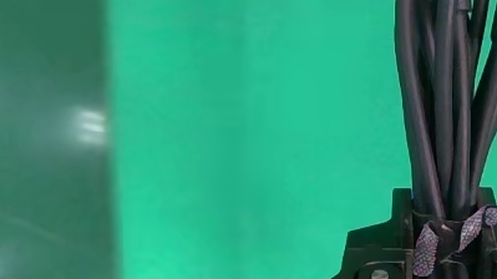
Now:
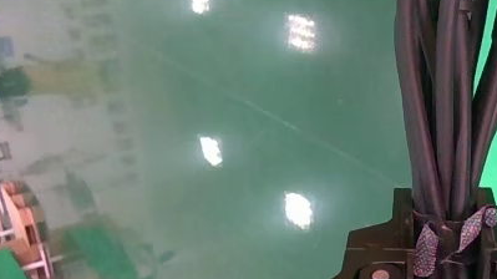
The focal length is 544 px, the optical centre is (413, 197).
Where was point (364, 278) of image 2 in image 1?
on the gripper
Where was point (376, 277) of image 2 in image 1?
on the gripper
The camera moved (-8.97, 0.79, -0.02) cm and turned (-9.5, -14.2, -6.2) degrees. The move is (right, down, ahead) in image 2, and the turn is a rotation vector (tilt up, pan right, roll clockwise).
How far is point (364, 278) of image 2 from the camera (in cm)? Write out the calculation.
Same point in image 1: it moves with the camera, so can't triangulate
Estimated depth ≈ 12.2 cm
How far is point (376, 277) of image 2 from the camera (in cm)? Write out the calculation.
Same point in image 1: it moves with the camera, so can't triangulate
Estimated depth ≈ 12.2 cm
